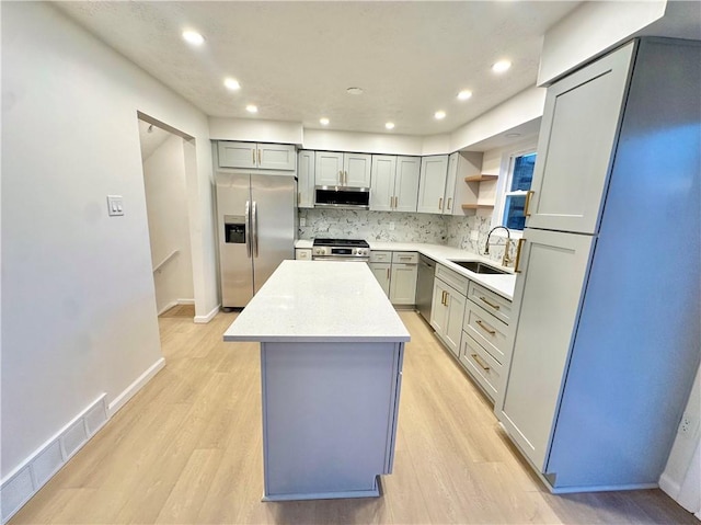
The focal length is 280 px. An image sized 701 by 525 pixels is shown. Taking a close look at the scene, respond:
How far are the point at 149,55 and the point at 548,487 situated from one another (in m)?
3.61

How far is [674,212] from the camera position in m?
1.18

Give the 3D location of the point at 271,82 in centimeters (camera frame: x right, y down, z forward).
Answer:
(-66, -149, 232)

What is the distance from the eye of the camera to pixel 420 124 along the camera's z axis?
130 inches

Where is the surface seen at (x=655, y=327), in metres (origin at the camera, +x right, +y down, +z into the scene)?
(1.40, 0.30, 1.28)

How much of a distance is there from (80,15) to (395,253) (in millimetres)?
3323

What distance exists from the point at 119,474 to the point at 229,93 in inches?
115

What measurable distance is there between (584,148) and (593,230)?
38 centimetres

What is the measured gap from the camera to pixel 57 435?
4.86 ft

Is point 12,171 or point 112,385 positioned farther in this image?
point 112,385

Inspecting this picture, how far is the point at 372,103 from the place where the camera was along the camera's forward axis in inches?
106

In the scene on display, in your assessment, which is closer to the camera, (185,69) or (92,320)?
(92,320)

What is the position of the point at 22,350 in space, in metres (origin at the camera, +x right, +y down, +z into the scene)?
(-1.54, 0.41, 1.31)

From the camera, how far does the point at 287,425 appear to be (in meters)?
1.29

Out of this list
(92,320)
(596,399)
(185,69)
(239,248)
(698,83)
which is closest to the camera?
(698,83)

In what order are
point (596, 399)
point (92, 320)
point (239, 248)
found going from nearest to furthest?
point (596, 399) < point (92, 320) < point (239, 248)

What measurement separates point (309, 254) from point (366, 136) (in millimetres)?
1793

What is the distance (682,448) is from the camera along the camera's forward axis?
1.41 m

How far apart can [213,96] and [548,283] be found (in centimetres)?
315

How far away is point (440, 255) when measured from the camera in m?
3.35

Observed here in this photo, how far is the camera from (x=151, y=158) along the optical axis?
139 inches

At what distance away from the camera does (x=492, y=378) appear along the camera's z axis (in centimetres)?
208

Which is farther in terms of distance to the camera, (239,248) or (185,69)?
(239,248)
